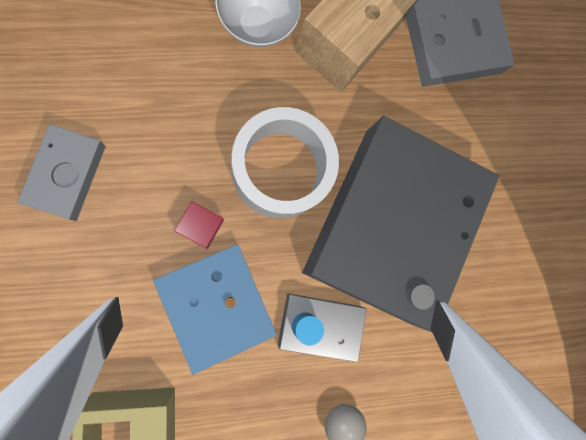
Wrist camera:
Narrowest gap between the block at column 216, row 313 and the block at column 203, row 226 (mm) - 7 millimetres
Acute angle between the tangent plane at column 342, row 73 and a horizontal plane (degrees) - 90 degrees
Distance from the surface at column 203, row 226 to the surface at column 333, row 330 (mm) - 159 millimetres
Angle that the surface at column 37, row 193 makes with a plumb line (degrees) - 90 degrees
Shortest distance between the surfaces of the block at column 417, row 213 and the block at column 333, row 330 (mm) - 5 millimetres
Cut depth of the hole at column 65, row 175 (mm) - 5 millimetres
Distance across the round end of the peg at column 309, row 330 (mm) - 26 millimetres
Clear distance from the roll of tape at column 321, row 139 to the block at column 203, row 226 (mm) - 28 millimetres
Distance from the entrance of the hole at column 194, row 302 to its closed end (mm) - 4 millimetres
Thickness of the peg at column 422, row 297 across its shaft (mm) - 22 millimetres
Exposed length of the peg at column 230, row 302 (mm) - 7 millimetres
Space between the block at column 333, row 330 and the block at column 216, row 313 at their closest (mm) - 5 millimetres
